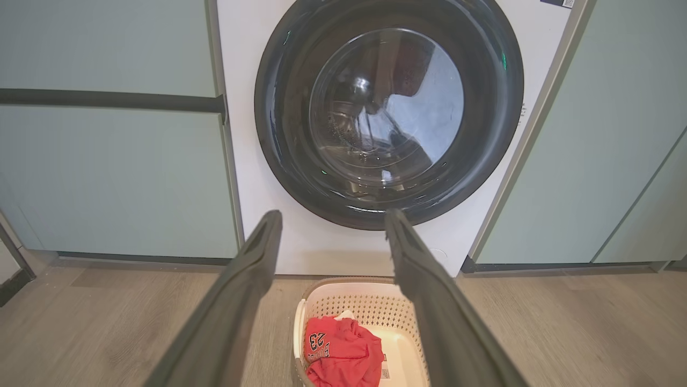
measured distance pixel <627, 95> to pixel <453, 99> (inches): 15.3
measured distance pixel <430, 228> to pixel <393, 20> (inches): 18.5
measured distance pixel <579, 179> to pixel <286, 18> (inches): 29.2
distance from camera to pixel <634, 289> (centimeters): 82.5
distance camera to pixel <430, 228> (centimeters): 66.9
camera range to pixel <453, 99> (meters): 0.500
